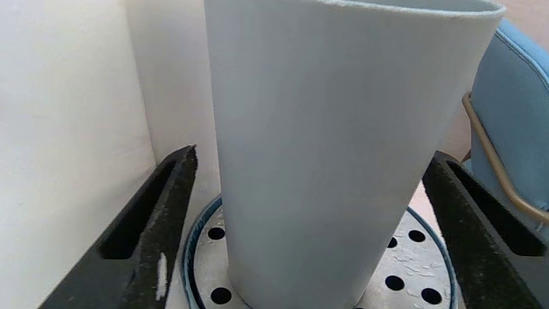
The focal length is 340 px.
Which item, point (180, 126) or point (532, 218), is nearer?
point (180, 126)

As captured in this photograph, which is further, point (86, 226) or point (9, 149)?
point (86, 226)

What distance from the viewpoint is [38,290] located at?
144 millimetres

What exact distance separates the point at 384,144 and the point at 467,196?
0.131ft

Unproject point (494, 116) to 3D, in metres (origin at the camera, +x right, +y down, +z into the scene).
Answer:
(0.454, -0.079, 0.699)

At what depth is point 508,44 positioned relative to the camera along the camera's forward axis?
2.067 ft

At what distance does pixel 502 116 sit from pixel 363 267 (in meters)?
0.689

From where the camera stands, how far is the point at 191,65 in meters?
0.143

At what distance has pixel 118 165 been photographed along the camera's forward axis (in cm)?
13.5

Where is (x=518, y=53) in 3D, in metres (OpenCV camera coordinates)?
(0.425, -0.175, 0.593)

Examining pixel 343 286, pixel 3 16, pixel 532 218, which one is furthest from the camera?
pixel 532 218

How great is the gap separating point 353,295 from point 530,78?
59.7cm

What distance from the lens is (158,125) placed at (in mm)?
141

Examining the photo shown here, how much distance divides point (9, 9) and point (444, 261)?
196mm

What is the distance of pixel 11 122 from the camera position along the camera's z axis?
0.346ft

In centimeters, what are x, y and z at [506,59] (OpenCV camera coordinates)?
(43.5, -17.7, 63.8)

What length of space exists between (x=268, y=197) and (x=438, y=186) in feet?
0.207

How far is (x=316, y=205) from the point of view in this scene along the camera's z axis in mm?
94

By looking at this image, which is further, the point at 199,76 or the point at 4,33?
the point at 199,76

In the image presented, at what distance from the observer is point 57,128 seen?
4.49 inches

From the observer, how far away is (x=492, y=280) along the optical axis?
0.268ft

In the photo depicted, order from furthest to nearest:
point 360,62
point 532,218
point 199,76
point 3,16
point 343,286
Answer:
point 532,218 > point 199,76 > point 343,286 > point 3,16 > point 360,62
